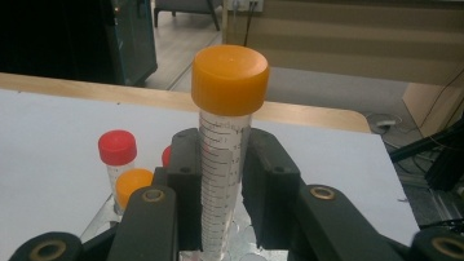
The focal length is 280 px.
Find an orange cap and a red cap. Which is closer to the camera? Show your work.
Orange cap: at (230, 71), depth ≈ 6.4 cm
Red cap: at (116, 141), depth ≈ 15.9 cm
Depths: 6.4 < 15.9
Answer: orange cap
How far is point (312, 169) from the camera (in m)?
0.335
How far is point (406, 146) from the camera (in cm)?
126.1
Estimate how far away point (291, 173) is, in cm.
7.7
